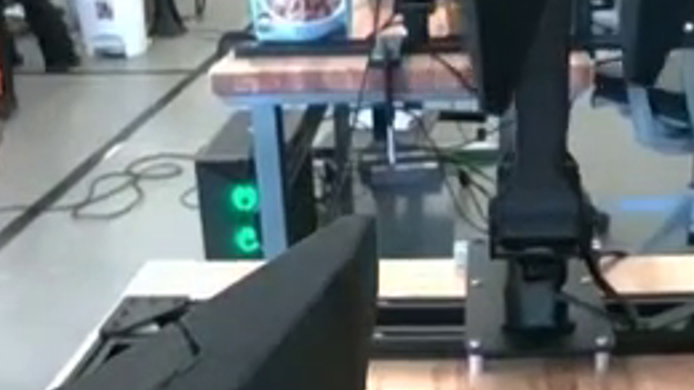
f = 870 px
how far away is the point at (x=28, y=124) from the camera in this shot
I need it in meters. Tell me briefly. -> The point at (x=28, y=124) lies at roughly 4.53 m from the camera.
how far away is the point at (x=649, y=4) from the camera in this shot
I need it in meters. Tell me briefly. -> The point at (x=649, y=4) lies at roughly 0.26 m from the camera.
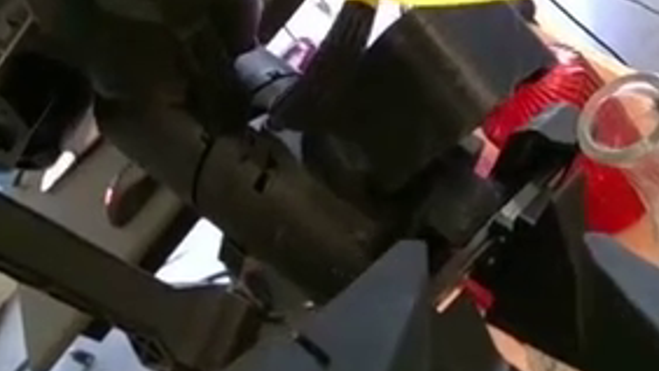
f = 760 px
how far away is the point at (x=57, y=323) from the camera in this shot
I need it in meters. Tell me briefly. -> The point at (x=57, y=323) lies at roughly 1.00 m from the camera.
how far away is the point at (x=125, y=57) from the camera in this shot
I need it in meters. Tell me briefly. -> The point at (x=125, y=57) lies at roughly 0.20 m from the camera.
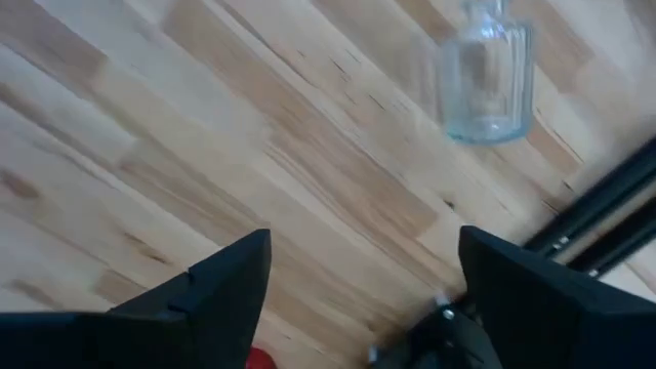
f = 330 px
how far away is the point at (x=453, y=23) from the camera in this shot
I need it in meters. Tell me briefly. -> The point at (x=453, y=23) lies at roughly 0.26 m from the camera.
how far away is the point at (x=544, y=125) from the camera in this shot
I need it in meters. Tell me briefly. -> The point at (x=544, y=125) lies at roughly 0.29 m from the camera.
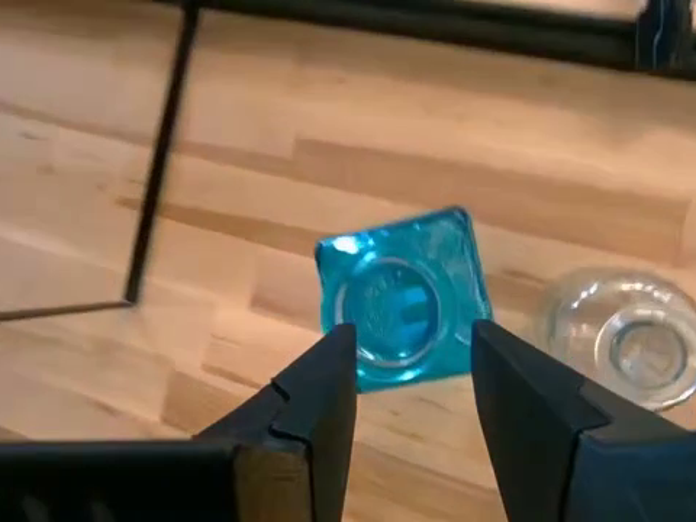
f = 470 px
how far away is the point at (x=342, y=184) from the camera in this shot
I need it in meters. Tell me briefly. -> The point at (x=342, y=184) lies at roughly 0.29 m from the camera.
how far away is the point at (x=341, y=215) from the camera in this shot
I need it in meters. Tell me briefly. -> The point at (x=341, y=215) lies at roughly 0.29 m from the camera.
